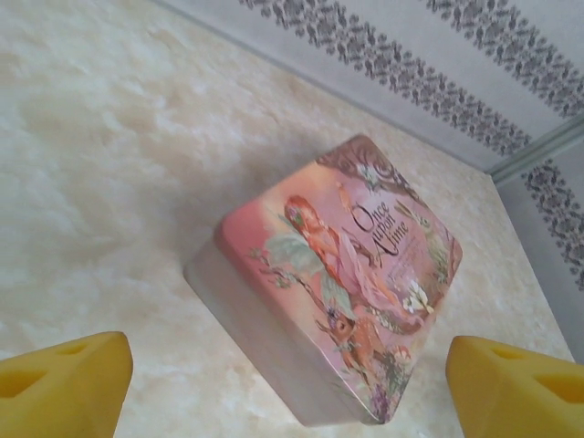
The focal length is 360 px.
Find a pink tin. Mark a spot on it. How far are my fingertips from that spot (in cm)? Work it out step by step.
Where the fingertips would meet: at (289, 353), depth ≈ 9.4 cm
Pink tin: at (325, 276), depth ≈ 26.7 cm
Ahead = object depth - fingertip depth = 26.7 - 9.4 = 17.3 cm
Right of the fingertips ≈ 2.8 cm
Down from the fingertips ≈ 0.6 cm
Total distance = √(ahead² + right² + down²) = √(17.3² + 2.8² + 0.6²) = 17.5 cm
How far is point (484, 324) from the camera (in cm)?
51.2
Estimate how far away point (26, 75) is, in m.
0.308
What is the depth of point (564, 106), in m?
0.714
